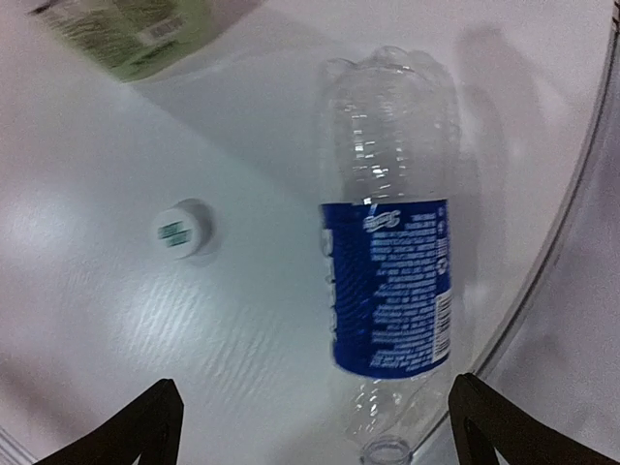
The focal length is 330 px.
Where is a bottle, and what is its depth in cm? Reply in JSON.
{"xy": [388, 135], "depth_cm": 17.9}
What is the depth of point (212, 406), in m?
0.20
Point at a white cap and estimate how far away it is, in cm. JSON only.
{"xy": [181, 228], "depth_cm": 18.4}
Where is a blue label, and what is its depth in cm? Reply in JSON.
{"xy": [386, 249], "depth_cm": 12.4}
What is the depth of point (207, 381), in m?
0.20
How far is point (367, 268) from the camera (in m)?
0.13
